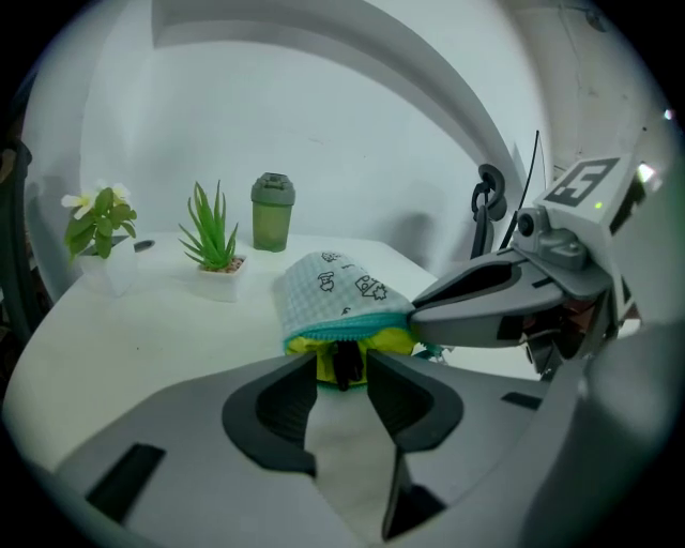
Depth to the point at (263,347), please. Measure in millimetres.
Roughly 142 mm.
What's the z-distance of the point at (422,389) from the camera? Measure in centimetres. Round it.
It's roughly 5 cm from the lens.
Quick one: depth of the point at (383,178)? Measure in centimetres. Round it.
It's roughly 56 cm from the lens.
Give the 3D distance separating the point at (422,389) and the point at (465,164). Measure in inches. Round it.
Approximately 44 in.
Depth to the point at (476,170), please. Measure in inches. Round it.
29 in.
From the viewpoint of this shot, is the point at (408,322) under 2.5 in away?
No
